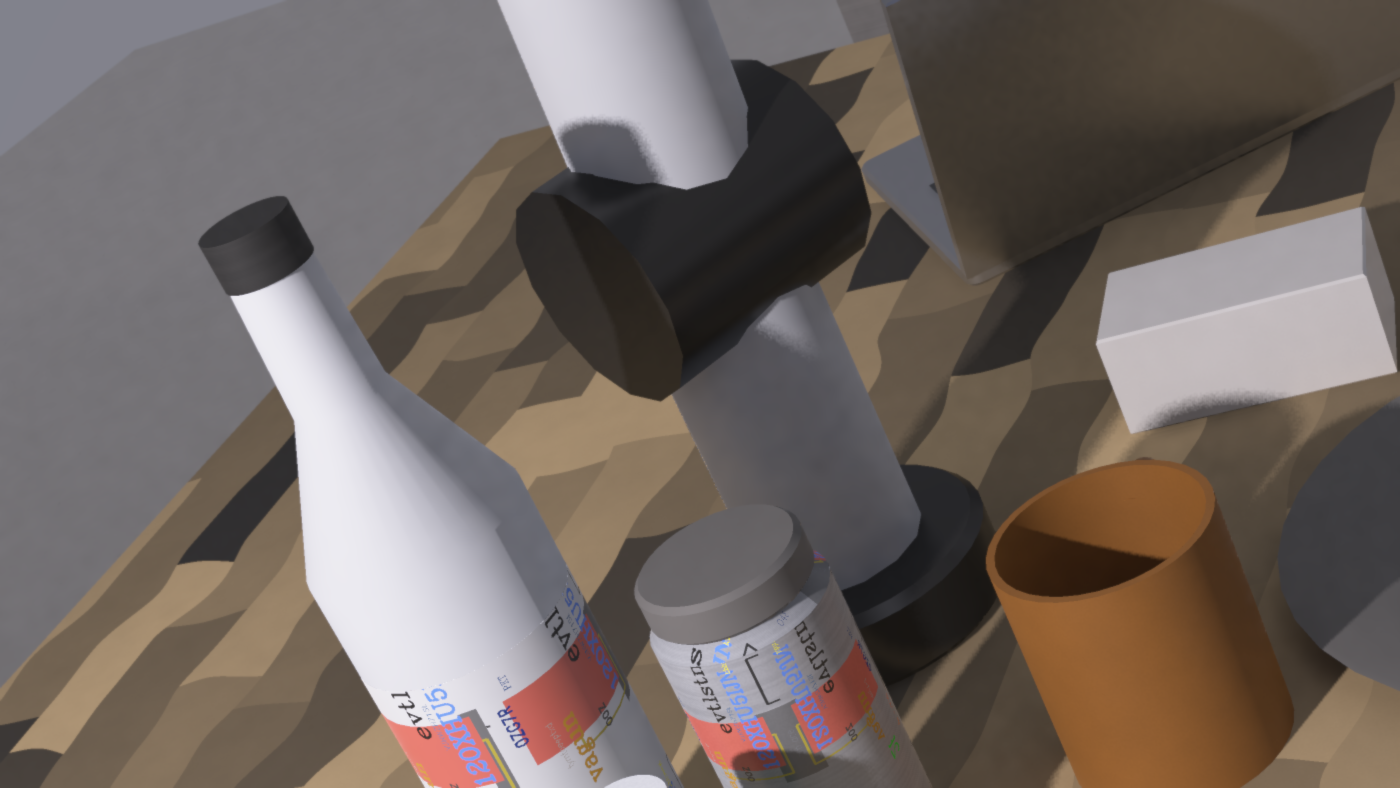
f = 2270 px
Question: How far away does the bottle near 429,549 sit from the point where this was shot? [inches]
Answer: It's roughly 27.4 in from the lens.

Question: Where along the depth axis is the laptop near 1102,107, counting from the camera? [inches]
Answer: Roughly 43.6 in from the viewpoint.

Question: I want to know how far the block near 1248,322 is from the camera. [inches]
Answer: 36.7 in from the camera.

